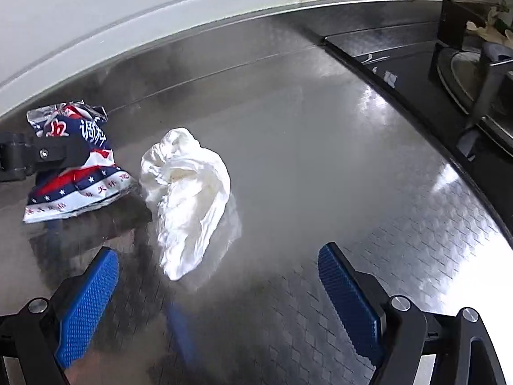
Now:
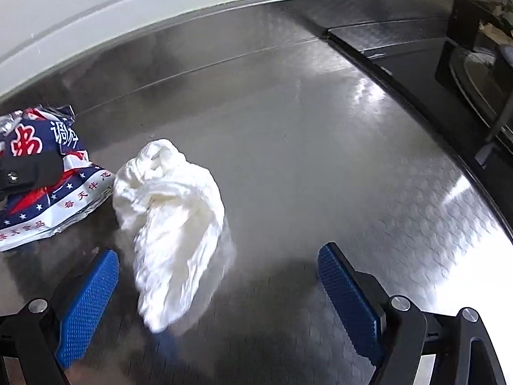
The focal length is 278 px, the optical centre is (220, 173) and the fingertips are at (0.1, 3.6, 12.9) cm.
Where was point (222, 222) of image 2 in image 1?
[228, 193]
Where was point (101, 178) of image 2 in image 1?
[119, 178]
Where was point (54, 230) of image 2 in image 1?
[76, 213]
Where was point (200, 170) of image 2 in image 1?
[211, 153]
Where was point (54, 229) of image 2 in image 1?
[75, 212]
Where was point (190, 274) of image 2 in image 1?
[202, 232]
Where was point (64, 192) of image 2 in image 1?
[85, 184]
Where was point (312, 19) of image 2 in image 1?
[310, 28]
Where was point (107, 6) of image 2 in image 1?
[127, 20]
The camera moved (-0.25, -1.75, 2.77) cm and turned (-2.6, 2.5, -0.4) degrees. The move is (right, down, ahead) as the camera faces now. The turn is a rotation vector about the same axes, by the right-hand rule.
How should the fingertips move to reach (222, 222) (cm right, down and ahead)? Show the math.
In image 1: (228, 193)
Lens distortion: small
With the camera's turn undone = (228, 193) rotated by (2.6, -2.5, 0.4) degrees = (216, 180)
Disparity in y = 180 - 222 = -42 px
Pixels from centre = 180 - 173 = 7 px
Depth = (focal length · move down - pixels from centre · move ahead) / disparity = (278 · (-1.75) - 7 · 2.77) / (-42) = (-486.5 - 19.39) / (-42) = -505.89 / (-42) = 12.0 cm
Right of the camera = (x - centre x) · depth / focal length = (222 - 220) · 12.0 / 278 = 0.1 cm
Down from the camera = (y - centre y) · depth / focal length = (222 - 173) · 12.0 / 278 = 2.1 cm
Offset = (right, down, depth) - fingertips = (0.1, 2.1, 12.0) - (0.1, 3.6, 12.9) = (0.0, -1.5, -0.9) cm
Between the fingers? maybe
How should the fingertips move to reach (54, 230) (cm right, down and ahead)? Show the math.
In image 1: (76, 213)
Lens distortion: too large to triangulate
Estimated depth ≈ 13.5 cm
Right of the camera ≈ -9.4 cm
Down from the camera ≈ 3.3 cm
Offset = (right, down, depth) - fingertips = (-9.4, 3.3, 13.5) - (0.1, 3.6, 12.9) = (-9.5, -0.3, 0.6) cm
Between the fingers? no
